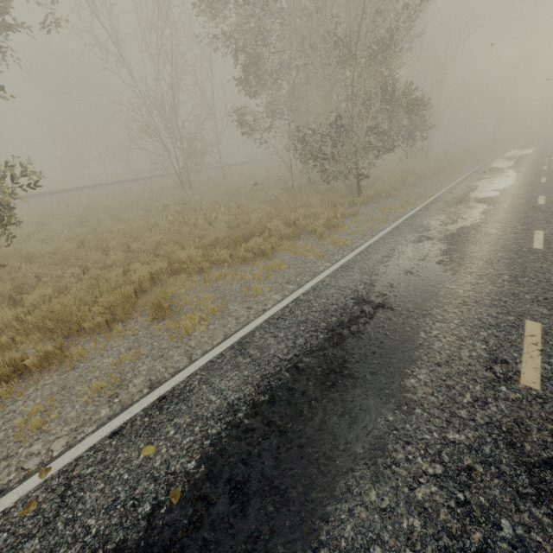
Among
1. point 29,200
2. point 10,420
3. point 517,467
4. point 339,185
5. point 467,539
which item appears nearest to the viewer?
point 467,539

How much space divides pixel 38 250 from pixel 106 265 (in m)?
3.65

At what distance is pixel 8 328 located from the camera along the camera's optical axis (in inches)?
218

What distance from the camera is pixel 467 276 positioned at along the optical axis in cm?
554

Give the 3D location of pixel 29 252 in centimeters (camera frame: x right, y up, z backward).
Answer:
(-830, 80, -930)

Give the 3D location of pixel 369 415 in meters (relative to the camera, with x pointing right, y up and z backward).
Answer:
(1.00, -1.50, -2.98)

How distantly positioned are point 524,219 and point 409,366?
26.3ft

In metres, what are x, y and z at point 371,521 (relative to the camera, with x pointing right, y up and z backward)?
(0.74, -1.91, -2.16)

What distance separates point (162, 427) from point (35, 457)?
4.77 feet

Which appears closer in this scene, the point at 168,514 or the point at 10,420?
the point at 168,514

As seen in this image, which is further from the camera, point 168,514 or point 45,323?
point 45,323

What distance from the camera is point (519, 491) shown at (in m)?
2.25

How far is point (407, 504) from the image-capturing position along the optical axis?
88.2 inches

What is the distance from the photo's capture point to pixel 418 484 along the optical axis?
2.36 meters

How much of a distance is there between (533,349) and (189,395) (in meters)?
4.51

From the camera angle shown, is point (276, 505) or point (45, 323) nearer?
point (276, 505)

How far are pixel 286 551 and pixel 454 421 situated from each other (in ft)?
6.57

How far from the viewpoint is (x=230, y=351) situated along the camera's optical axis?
14.0 feet

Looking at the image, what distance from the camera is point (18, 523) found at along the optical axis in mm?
2430

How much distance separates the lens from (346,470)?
2.51 m

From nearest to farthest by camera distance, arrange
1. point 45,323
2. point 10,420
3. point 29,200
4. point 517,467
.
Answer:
point 517,467
point 10,420
point 45,323
point 29,200
